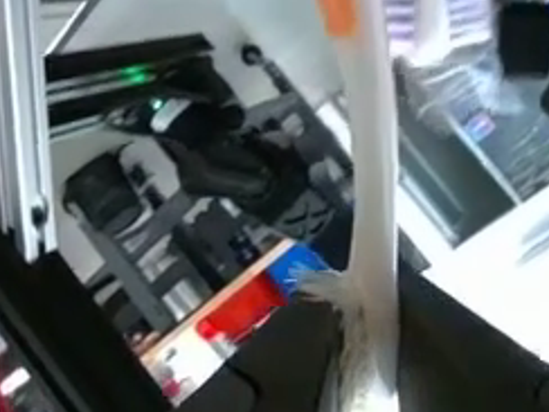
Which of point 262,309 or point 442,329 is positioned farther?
point 262,309

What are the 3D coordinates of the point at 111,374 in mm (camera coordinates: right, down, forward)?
(-72, 75, 328)

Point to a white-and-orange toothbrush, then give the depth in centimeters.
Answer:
(343, 34), 9.7 centimeters

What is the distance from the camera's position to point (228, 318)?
3.77 metres

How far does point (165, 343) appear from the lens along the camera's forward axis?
4.00 m

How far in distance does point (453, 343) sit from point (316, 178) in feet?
1.55

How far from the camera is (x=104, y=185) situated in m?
3.77

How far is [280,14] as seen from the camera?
3693mm

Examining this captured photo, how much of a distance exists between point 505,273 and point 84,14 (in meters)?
3.63

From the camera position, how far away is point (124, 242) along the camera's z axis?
13.415 feet

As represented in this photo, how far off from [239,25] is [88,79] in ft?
10.04

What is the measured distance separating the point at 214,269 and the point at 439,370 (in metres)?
4.07

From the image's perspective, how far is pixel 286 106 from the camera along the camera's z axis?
3894 millimetres

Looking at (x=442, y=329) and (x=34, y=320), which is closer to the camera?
(x=442, y=329)

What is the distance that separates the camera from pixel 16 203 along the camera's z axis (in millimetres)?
326

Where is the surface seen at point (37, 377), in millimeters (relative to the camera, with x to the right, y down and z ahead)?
(-102, 74, 320)

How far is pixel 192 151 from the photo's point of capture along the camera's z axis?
543 mm

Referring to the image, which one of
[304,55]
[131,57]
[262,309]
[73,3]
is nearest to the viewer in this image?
[131,57]
